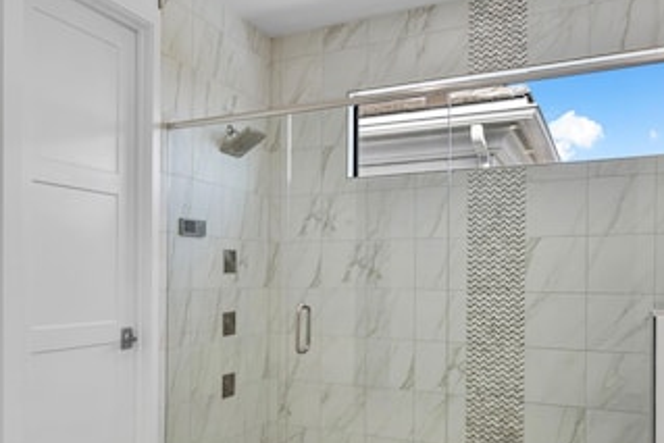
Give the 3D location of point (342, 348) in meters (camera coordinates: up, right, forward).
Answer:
(-0.61, 0.04, 2.99)

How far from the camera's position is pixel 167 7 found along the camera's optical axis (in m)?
3.01

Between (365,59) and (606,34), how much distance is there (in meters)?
1.21

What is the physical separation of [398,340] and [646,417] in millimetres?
1018

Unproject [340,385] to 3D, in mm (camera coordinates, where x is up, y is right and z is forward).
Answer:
(-804, 31, 3022)

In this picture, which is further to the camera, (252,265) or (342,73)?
(342,73)

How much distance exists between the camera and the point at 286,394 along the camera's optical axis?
3025mm

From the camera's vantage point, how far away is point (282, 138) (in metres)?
3.06

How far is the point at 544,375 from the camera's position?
2.87 metres

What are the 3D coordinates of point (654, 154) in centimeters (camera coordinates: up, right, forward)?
(28, 140, 301)

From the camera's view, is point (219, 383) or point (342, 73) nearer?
point (219, 383)

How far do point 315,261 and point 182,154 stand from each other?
0.81m

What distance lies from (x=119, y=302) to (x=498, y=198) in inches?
70.1

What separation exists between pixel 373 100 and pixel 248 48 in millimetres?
1270

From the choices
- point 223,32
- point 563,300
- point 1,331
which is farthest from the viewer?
point 223,32

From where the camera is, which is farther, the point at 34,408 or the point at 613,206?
the point at 613,206

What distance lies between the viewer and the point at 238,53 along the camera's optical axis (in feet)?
11.9

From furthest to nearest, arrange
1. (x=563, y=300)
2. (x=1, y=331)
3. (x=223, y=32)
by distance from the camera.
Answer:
1. (x=223, y=32)
2. (x=563, y=300)
3. (x=1, y=331)

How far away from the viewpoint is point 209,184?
3.04 meters

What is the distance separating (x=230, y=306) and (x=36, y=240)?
3.37ft

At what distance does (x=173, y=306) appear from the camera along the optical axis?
2.93 metres

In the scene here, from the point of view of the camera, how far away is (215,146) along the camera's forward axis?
3049 mm

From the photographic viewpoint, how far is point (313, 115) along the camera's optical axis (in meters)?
3.04
